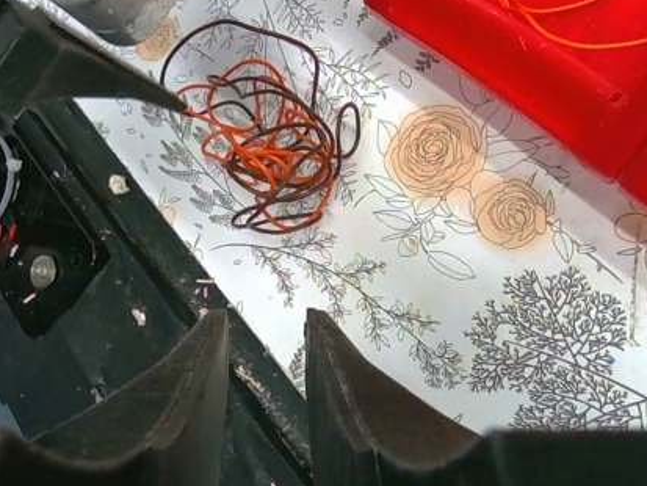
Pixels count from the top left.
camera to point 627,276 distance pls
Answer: 0.226 m
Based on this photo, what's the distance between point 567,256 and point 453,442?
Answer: 0.178 m
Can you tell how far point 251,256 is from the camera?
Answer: 0.288 m
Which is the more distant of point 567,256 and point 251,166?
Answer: point 251,166
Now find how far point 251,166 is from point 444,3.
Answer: 0.109 m
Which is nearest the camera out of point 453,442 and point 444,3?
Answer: point 453,442
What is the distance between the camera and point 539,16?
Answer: 0.249 m
